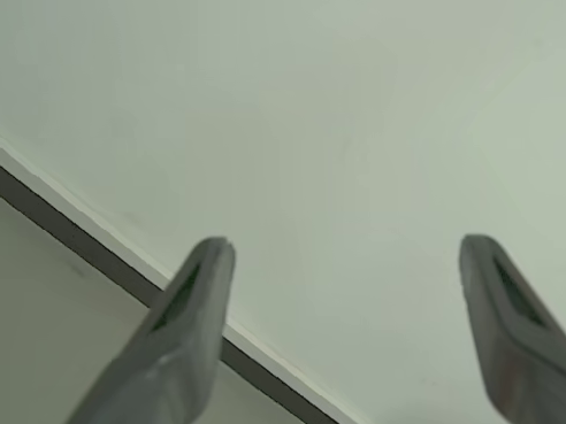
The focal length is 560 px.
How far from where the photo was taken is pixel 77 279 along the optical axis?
0.76 metres

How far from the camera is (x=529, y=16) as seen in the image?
56.8 cm

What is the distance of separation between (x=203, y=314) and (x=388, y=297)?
69.8cm

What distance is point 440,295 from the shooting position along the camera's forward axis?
750mm

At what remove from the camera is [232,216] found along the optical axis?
73.1 centimetres

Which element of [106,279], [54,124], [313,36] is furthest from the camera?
[106,279]

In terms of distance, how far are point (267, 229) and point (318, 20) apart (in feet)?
0.89

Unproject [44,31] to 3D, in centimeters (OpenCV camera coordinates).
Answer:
(-26.4, -20.2, 64.4)

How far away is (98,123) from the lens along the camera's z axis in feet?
2.27

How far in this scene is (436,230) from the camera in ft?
2.31

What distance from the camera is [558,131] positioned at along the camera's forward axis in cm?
62.1

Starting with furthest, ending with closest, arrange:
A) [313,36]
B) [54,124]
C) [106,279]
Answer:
[106,279] > [54,124] > [313,36]

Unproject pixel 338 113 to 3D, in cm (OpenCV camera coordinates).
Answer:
(6.6, -11.5, 64.7)

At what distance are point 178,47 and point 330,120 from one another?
7.38 inches

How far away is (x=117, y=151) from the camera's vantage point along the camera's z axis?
0.70m

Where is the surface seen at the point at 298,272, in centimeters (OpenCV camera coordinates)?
(2.3, 8.2, 76.0)

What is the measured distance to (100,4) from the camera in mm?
622

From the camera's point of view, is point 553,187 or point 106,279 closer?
point 553,187

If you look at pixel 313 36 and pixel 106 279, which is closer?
pixel 313 36

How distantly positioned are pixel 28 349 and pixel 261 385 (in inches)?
13.52

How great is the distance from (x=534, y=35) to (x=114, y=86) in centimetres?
47.2

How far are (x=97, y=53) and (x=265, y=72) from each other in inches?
7.50

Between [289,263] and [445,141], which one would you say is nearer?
[445,141]
